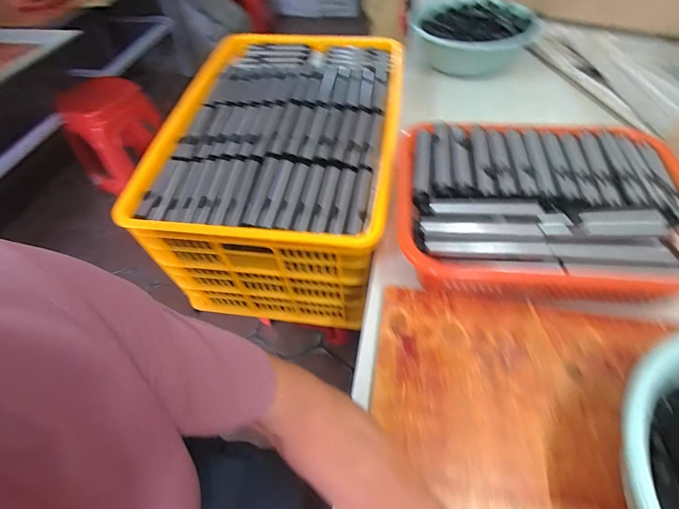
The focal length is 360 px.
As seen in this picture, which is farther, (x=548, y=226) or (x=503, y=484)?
(x=548, y=226)

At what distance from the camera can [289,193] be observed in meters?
0.557

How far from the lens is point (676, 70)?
2.504 feet

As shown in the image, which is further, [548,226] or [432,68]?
[432,68]

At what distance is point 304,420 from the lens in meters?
0.341

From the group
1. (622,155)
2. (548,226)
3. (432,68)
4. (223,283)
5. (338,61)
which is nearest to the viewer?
(548,226)

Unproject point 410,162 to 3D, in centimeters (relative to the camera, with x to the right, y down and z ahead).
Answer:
(10.5, -13.7, 53.1)

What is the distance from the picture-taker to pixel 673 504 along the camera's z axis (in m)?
0.283

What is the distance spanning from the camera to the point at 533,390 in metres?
0.403

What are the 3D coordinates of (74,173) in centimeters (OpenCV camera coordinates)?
(-110.6, -34.0, 149.6)

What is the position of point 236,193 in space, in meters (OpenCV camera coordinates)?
(-0.166, -0.098, 0.576)

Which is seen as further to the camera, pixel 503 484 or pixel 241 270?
pixel 241 270

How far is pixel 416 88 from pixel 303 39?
30.6 centimetres

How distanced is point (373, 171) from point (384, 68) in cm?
32.0

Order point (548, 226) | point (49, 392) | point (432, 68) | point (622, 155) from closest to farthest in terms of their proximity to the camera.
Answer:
1. point (49, 392)
2. point (548, 226)
3. point (622, 155)
4. point (432, 68)

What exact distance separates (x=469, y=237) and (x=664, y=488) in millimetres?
278

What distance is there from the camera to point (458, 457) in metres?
0.363

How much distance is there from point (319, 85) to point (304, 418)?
66.4cm

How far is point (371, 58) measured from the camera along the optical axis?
0.803m

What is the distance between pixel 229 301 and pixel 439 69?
73.6 centimetres

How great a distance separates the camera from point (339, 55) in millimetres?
802

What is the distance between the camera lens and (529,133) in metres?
0.546

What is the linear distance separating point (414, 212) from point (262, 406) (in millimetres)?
291
